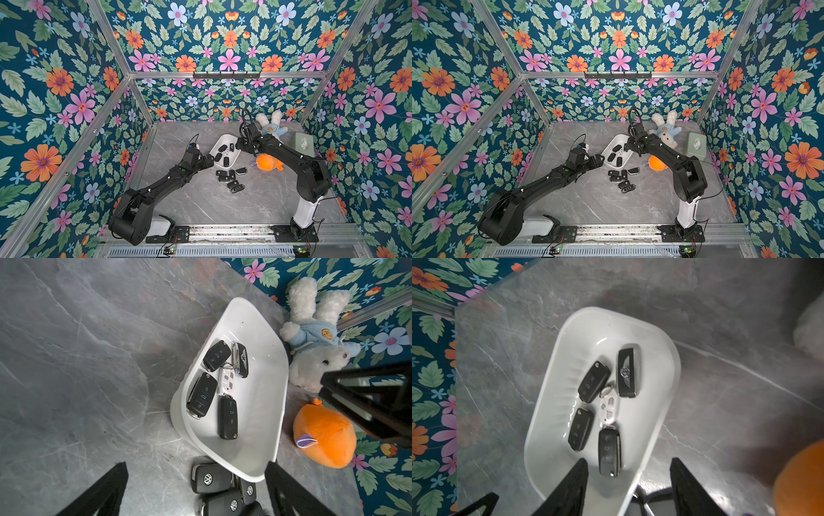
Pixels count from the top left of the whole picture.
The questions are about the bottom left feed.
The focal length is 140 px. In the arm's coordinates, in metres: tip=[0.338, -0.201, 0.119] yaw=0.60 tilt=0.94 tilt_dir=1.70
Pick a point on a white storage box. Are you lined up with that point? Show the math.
White storage box: at (263, 396)
Going straight down, the gripper lands at: (154, 456)
Gap right in the picture: about 0.182 m
Gap up in the picture: about 0.091 m
Picture right, in the arm's axes = (cos(yaw), sin(yaw)) = (cos(0.60), sin(0.60)) = (0.825, 0.565)
Picture up, in the arm's axes = (-sin(yaw), cos(yaw)) = (-0.565, 0.825)
Move = gap right * picture right + gap up * picture up = 0.182 * (0.825, 0.565) + 0.091 * (-0.565, 0.825) = (0.099, 0.178) m
Goal = tip + move = (0.338, -0.201) + (0.099, 0.178) = (0.437, -0.023) m
Distance to move = sqrt(0.099^2 + 0.178^2) = 0.204 m
Lined up (within 0.02 m)? 0.204 >= 0.02, so no
